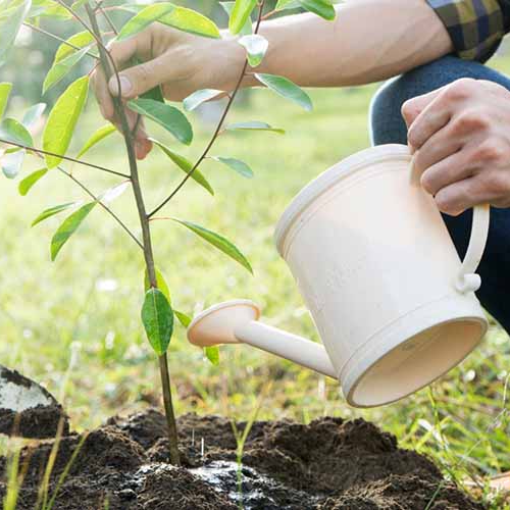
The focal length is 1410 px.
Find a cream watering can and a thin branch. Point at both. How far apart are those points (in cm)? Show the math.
Cream watering can: at (367, 282), depth ~ 97.4 cm
Thin branch: at (3, 142), depth ~ 104.0 cm
Gap across the image ~ 28.0 cm
Depth gap = 104.0 - 97.4 = 6.6 cm
Total distance = sqrt(gap across the image**2 + depth gap**2) = sqrt(28.0**2 + 6.6**2) = 28.8 cm
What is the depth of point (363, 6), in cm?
124.2
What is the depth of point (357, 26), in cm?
123.5
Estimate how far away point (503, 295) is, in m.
1.240
